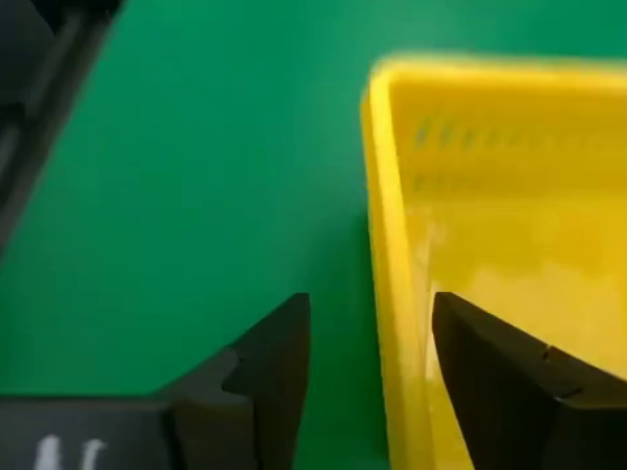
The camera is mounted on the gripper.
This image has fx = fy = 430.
**Question:** Depth estimate for the point at (558, 105), please.
**Answer:** approximately 12.0 centimeters

**Question:** What distance separates the point at (127, 68) from the camera?
**Answer:** approximately 18.9 centimeters

**Question:** Find the distance between the point at (306, 238) and the camera.
**Answer:** approximately 16.8 centimeters

**Question:** Please tell me the depth of the point at (448, 55) as seen from the camera.
**Answer:** approximately 19.8 centimeters

**Question:** Work out which of the point at (452, 34) and the point at (352, 330) is closer to the camera.
**Answer:** the point at (352, 330)

**Question:** how far is it the point at (127, 68) to the point at (448, 55)
**Answer:** approximately 14.7 centimeters

**Question:** What's the straight distance from the point at (452, 34) over to the point at (352, 330)?
**Answer:** approximately 15.0 centimeters

**Question:** Checking: how far is the point at (291, 168) from my camera right now?
**Answer:** approximately 17.7 centimeters

